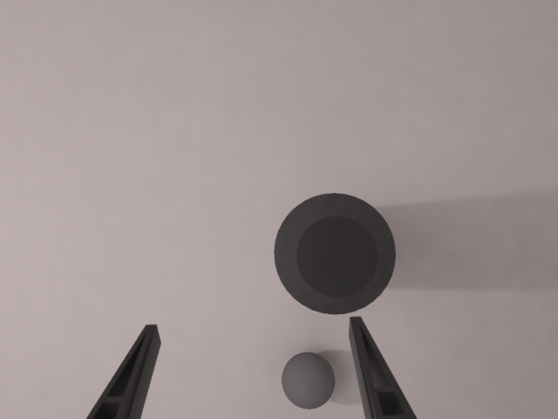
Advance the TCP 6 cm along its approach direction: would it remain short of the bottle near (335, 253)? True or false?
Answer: false
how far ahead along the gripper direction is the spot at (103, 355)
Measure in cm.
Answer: approximately 15.6 cm
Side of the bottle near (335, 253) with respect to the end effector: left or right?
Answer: right
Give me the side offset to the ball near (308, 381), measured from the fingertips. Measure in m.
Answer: 0.030 m to the right
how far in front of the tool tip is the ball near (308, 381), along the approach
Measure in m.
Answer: approximately 0.105 m
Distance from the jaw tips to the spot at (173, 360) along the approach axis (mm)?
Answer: approximately 149 mm
